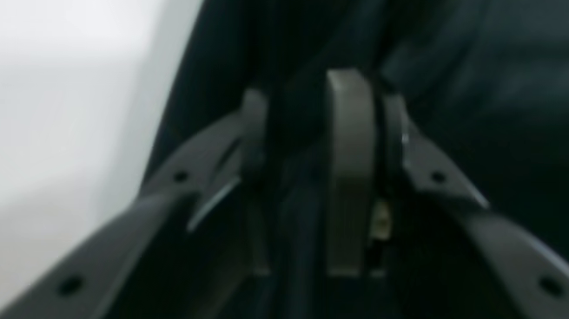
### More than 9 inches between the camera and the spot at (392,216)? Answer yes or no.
No

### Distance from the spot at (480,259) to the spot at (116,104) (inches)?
It comes to 4.4 inches.

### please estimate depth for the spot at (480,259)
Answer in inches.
2.5 inches or so.

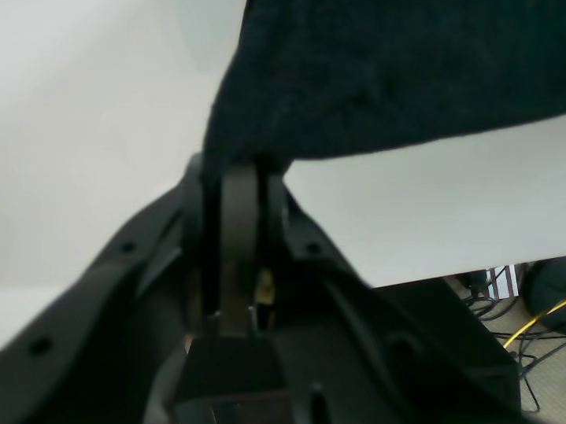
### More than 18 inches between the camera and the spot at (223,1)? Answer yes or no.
No

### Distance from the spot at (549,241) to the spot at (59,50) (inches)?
It comes to 10.9 inches.

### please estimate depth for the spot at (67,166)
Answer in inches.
9.1 inches or so.

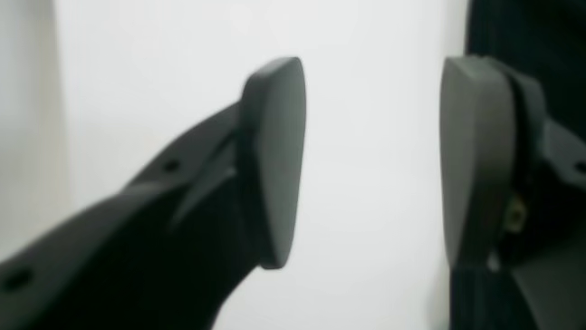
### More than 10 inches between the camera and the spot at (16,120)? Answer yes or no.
Yes

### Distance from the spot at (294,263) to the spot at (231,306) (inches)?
It comes to 2.2 inches.

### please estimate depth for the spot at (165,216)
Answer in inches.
3.1 inches or so.

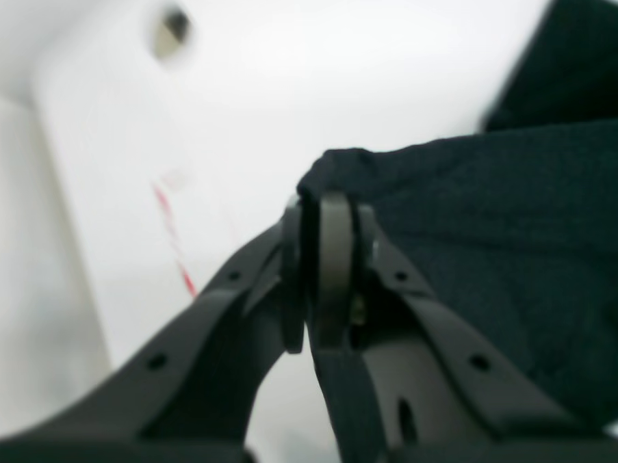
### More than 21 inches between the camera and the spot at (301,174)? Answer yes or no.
No

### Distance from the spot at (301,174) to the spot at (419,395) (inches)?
It comes to 12.7 inches.

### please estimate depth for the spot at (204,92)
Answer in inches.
17.5 inches or so.

